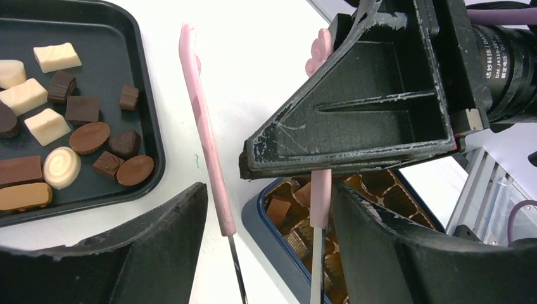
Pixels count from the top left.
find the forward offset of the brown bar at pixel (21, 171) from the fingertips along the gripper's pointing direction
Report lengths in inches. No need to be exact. Something like 2 in.
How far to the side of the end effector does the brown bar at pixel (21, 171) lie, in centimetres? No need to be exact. Looks like 21 cm to the left.
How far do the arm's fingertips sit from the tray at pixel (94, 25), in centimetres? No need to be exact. roughly 32 cm
